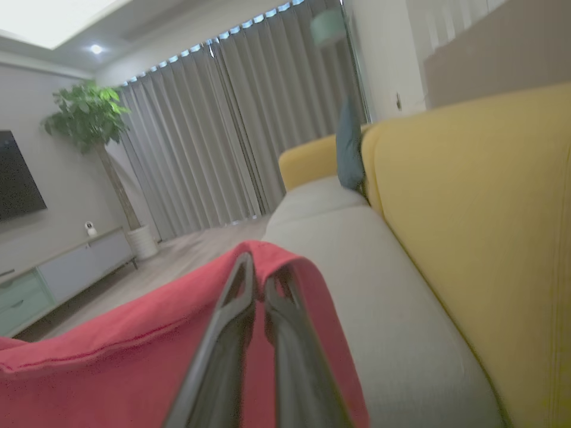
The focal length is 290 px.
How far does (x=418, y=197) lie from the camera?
71.1 cm

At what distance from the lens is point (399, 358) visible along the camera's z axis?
47.4 cm

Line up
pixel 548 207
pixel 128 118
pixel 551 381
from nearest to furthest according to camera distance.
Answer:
pixel 548 207 → pixel 551 381 → pixel 128 118

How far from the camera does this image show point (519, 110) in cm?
42.9

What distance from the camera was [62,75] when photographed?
306.1 centimetres

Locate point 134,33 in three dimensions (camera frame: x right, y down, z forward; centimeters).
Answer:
(-165.6, -198.9, 318.6)

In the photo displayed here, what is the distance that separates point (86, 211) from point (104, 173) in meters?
0.600

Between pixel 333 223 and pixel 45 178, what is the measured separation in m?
2.756

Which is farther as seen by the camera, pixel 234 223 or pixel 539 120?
pixel 234 223

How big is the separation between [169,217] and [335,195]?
2.892 m

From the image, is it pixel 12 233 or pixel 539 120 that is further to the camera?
pixel 12 233

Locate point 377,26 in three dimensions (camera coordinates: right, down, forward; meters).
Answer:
(0.589, -1.212, 2.031)

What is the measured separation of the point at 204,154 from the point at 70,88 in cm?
161.8

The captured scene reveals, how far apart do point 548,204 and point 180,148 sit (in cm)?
382.6

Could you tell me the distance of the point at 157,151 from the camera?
374.3cm

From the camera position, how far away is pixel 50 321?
6.860 feet

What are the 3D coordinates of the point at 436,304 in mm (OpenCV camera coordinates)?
(304, 184, 603)

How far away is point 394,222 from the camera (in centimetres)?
106.5

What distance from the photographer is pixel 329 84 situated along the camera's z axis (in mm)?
3346

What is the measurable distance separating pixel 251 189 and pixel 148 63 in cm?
194.0

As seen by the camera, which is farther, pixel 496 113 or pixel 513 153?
pixel 496 113

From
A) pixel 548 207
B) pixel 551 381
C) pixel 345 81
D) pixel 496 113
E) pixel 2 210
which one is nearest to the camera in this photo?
pixel 548 207

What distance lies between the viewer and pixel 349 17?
9.966 ft
